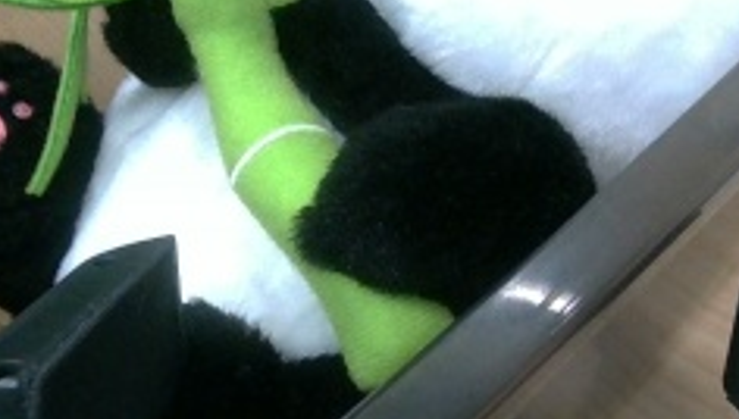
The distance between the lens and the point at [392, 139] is 4.2 in.
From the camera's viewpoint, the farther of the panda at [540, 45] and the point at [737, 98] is the panda at [540, 45].
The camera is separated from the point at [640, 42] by 4.7 in.
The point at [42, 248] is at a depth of 5.8 in.
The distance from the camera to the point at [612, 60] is 4.8 in.
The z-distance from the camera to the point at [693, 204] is 3.4 in.
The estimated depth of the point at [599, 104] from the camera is 4.8 in.
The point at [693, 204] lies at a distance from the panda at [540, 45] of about 1.9 in.
